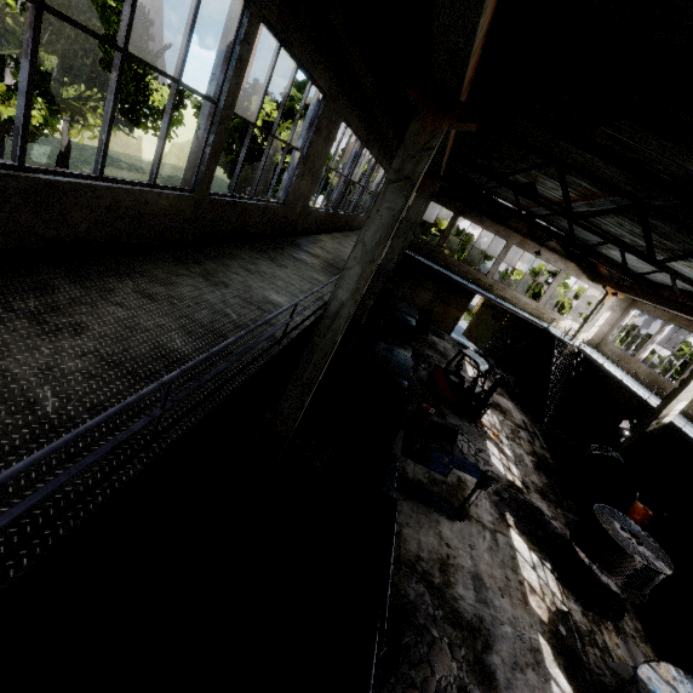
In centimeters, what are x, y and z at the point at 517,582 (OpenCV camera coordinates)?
(420, 577, 921)

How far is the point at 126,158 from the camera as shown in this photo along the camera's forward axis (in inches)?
1326

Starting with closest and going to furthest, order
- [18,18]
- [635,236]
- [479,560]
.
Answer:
[479,560] < [18,18] < [635,236]

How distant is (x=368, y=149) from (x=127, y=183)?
13.1m

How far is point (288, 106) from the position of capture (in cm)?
3120

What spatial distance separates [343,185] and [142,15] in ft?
55.8

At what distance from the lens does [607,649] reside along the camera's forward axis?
8569mm

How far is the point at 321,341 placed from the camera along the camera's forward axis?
6985 millimetres

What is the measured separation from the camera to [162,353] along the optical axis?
3.80 m

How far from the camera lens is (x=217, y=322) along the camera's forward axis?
16.0 ft

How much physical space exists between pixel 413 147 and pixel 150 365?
4724 millimetres

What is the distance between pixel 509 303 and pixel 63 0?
26473mm

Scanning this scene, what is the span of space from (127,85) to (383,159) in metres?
11.0

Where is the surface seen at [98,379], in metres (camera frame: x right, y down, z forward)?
(-1.97, 0.27, 3.10)

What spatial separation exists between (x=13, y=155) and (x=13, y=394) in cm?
235

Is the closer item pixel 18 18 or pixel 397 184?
pixel 397 184

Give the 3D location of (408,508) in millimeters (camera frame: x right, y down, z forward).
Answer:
(1610, 4168, 9817)

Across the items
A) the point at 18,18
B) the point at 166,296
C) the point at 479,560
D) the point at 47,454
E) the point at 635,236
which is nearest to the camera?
the point at 47,454

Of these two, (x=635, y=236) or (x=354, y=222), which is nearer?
(x=635, y=236)

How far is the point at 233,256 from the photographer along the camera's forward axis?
7579mm

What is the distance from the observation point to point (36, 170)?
12.4 ft

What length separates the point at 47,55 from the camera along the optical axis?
13621 millimetres

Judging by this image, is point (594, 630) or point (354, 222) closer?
point (594, 630)
